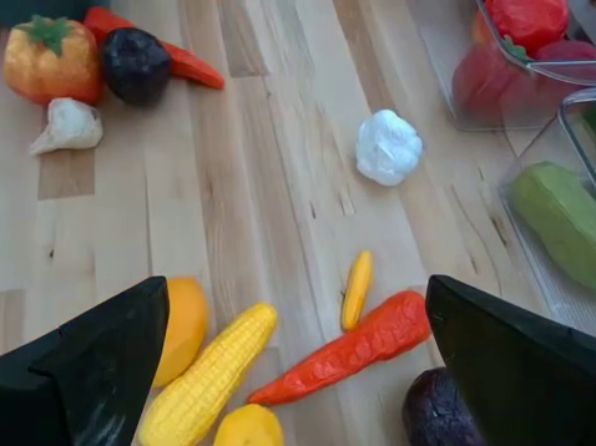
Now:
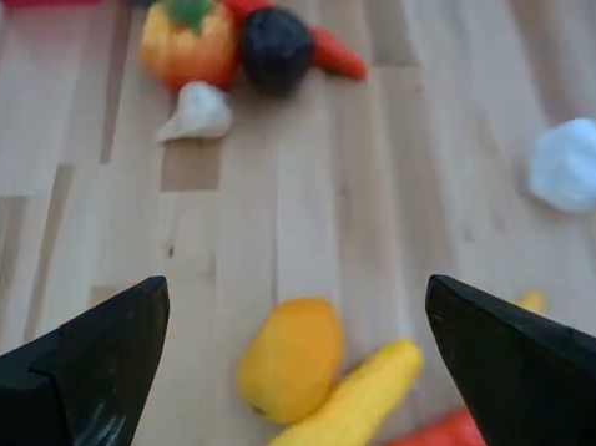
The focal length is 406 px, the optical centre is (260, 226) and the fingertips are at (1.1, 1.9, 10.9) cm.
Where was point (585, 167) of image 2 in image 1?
[392, 149]
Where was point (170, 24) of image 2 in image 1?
[31, 46]
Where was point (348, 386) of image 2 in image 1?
[213, 347]
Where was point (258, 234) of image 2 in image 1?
[133, 230]
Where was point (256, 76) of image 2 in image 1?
[118, 91]
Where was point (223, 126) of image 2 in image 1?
[93, 137]
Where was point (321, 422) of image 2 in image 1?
[189, 379]
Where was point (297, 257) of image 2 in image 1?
[170, 247]
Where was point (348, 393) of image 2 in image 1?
[213, 352]
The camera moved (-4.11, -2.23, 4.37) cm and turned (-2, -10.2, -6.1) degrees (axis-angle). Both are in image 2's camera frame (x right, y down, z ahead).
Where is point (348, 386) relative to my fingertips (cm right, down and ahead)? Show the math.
Same point in image 1: (213, 347)
Lens distortion: small
With the camera's turn undone = (213, 347) rotated by (2, 10.2, 6.1) degrees = (274, 329)
Parallax in x = 274 - 348 = -74 px
Pixels from centre = 274 - 260 = 14 px
Depth = (focal length · move right - pixels from centre · move ahead) / parallax = (406 · (-4.11) - 14 · 4.37) / (-74) = (-1668.66 - 61.18) / (-74) = -1729.84 / (-74) = 23.4 cm
Right of the camera = (x - centre x) · depth / focal length = (348 - 260) · 23.4 / 406 = 5.1 cm
Down from the camera = (y - centre y) · depth / focal length = (386 - 226) · 23.4 / 406 = 9.2 cm
From the fingertips = (right, down, depth) - fingertips = (5.1, 9.2, 23.4) - (1.1, 1.9, 10.9) = (4.0, 7.3, 12.5) cm
Is that point where the fingertips would close? no
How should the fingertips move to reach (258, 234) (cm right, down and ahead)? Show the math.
Same point in image 1: (133, 230)
Lens distortion: small
With the camera's turn undone = (133, 230) rotated by (2, 10.2, 6.1) degrees = (210, 207)
Parallax in x = 210 - 258 = -48 px
Pixels from centre = 210 - 260 = -50 px
Depth = (focal length · move right - pixels from centre · move ahead) / parallax = (406 · (-4.11) - (-50) · 4.37) / (-48) = (-1668.66 - (-218.5)) / (-48) = -1450.16 / (-48) = 30.2 cm
Right of the camera = (x - centre x) · depth / focal length = (258 - 260) · 30.2 / 406 = -0.1 cm
Down from the camera = (y - centre y) · depth / focal length = (234 - 226) · 30.2 / 406 = 0.6 cm
From the fingertips = (right, down, depth) - fingertips = (-0.1, 0.6, 30.2) - (1.1, 1.9, 10.9) = (-1.2, -1.3, 19.3) cm
Is that point where the fingertips would close? no
